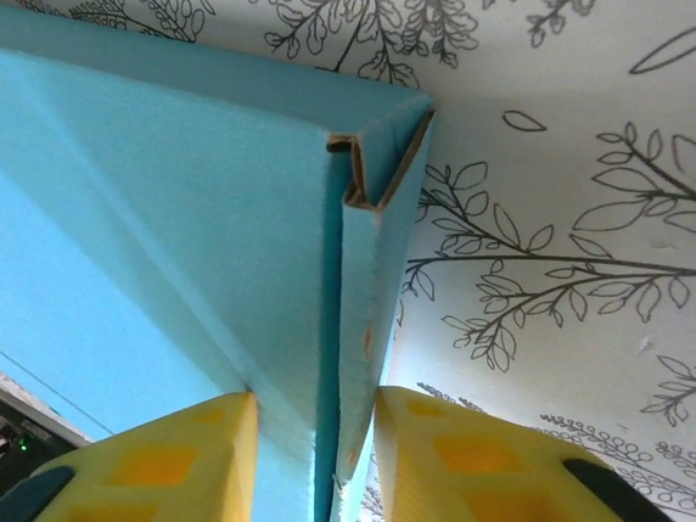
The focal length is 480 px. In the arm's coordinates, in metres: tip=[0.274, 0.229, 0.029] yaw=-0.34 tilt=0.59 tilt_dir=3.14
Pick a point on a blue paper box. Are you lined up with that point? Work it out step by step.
Blue paper box: at (164, 226)
Going straight down, the gripper lands at: (316, 410)
Offset right in the picture ≈ -0.028 m
Offset up in the picture ≈ 0.036 m
Picture right, in the arm's axes = (cos(yaw), sin(yaw)) = (cos(-0.34), sin(-0.34)) = (0.943, -0.333)
Picture up, in the arm's axes = (-sin(yaw), cos(yaw)) = (0.333, 0.943)
Move = offset right · picture right + offset up · picture up = -0.028 · (0.943, -0.333) + 0.036 · (0.333, 0.943) = (-0.014, 0.043) m
Goal = tip + move = (0.274, 0.229) + (-0.014, 0.043) = (0.260, 0.272) m
Length of the move = √((-0.014)² + 0.043²) = 0.045 m
Lined up (within 0.02 m)? 0.045 ≥ 0.02, so no
